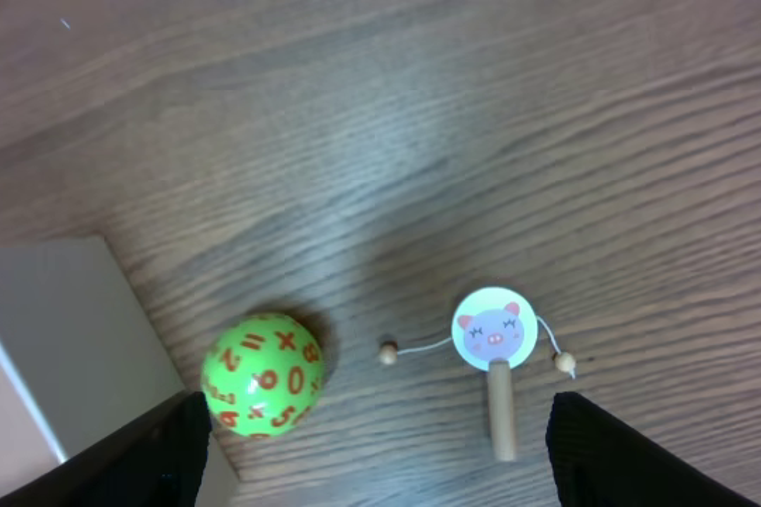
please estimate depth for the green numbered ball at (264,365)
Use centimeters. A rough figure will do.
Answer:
Depth: 23 centimeters.
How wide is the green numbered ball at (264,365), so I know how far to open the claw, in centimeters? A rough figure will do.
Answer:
It measures about 6 centimeters.
